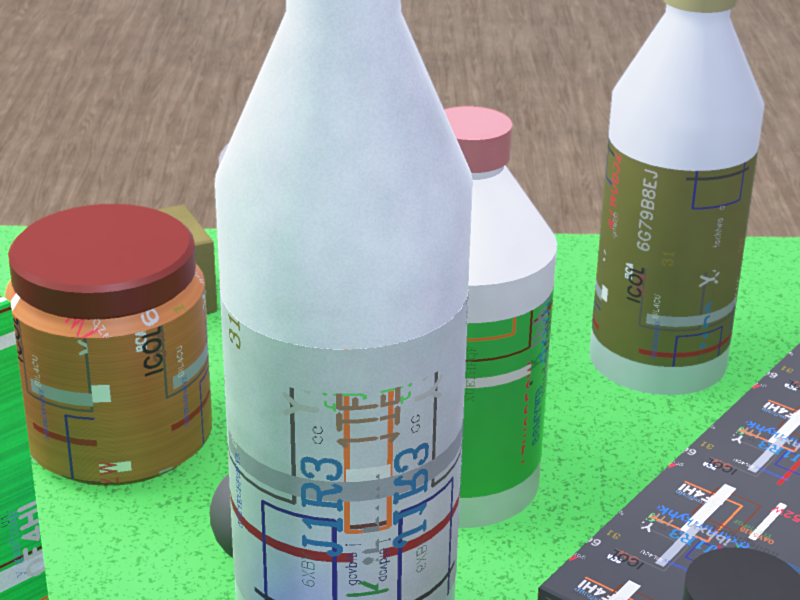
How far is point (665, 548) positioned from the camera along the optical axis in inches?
20.36

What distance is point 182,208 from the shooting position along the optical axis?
2.508 feet

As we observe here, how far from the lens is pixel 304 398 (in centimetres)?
45.7

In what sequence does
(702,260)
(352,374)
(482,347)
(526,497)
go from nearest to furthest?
(352,374) < (482,347) < (526,497) < (702,260)

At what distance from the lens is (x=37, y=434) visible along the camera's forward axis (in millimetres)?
629

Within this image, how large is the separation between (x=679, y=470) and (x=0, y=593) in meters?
0.236

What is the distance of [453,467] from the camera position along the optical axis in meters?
0.495

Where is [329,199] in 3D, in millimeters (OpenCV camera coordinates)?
(-19, -28, 427)

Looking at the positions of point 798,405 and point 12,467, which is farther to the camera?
point 798,405

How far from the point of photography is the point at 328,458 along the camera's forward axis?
466 mm

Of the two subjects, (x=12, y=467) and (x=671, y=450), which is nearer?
(x=12, y=467)

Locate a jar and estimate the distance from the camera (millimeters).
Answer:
(111, 342), 596 millimeters

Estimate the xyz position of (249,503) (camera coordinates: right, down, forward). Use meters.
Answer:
(-0.047, 0.064, 0.491)

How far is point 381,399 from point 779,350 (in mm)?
333

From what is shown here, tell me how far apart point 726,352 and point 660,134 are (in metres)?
0.121

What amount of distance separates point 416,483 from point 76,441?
193mm

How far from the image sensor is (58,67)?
10.296ft

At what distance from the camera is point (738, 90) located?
64.0 centimetres
